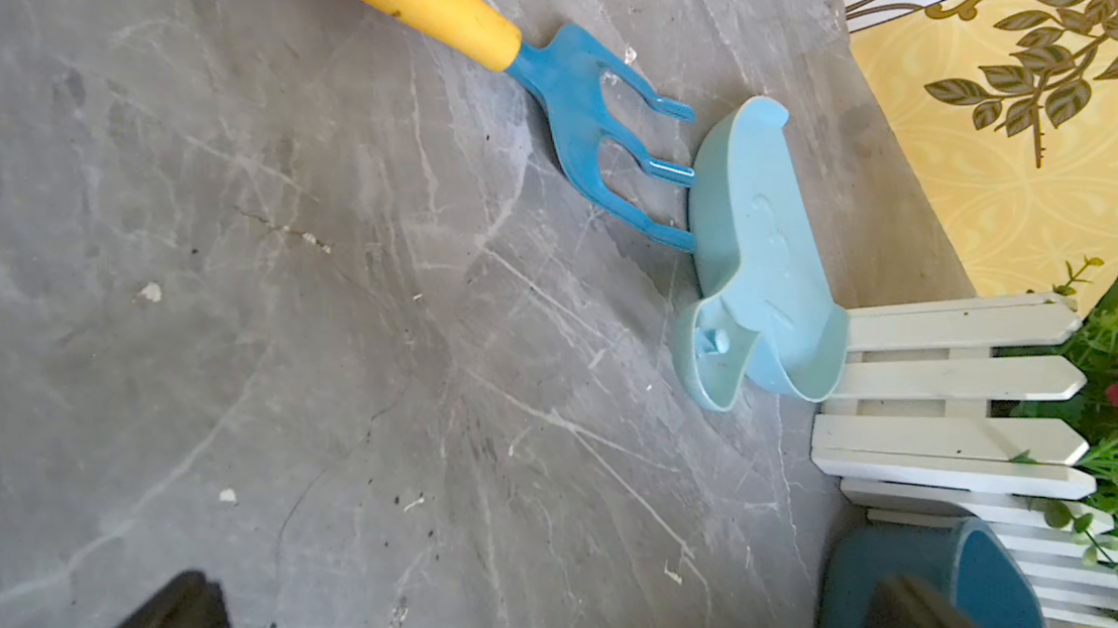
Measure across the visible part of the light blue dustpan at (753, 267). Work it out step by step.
True span ≈ 13.1 cm
Opposite edges: (738, 109), (766, 389)
Apparent span = √((766 − 738)² + (389 − 109)²) = 281 px
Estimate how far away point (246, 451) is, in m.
0.171
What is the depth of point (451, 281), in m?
0.223
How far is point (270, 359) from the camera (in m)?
0.178
